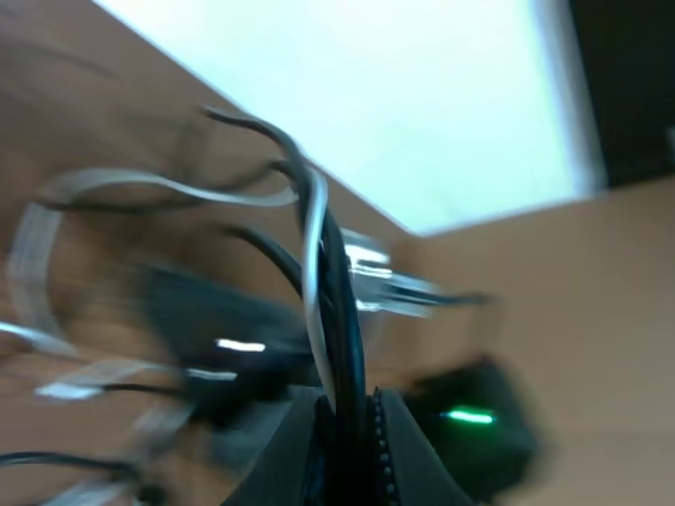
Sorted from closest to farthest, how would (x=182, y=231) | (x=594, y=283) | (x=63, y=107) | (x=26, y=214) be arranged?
(x=26, y=214) < (x=63, y=107) < (x=182, y=231) < (x=594, y=283)

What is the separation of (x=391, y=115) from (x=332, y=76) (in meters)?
0.11

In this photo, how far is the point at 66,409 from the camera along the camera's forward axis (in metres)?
0.35

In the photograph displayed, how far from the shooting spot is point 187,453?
0.44m

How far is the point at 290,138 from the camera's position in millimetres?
630

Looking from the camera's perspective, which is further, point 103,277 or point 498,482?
point 103,277

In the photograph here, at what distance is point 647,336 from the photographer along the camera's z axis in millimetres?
738

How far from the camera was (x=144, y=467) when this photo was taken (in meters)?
0.40

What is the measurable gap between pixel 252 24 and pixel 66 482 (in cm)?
44.3

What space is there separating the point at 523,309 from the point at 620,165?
306mm

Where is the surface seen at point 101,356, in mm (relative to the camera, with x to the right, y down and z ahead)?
(-197, 86, 385)

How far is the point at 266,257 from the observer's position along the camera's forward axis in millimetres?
589

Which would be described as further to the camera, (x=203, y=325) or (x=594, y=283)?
(x=594, y=283)

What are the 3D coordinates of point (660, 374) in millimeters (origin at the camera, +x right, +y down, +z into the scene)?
(520, 196, 714)

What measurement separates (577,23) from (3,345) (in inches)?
24.03

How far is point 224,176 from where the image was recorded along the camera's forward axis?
0.55 meters

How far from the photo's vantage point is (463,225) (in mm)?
978
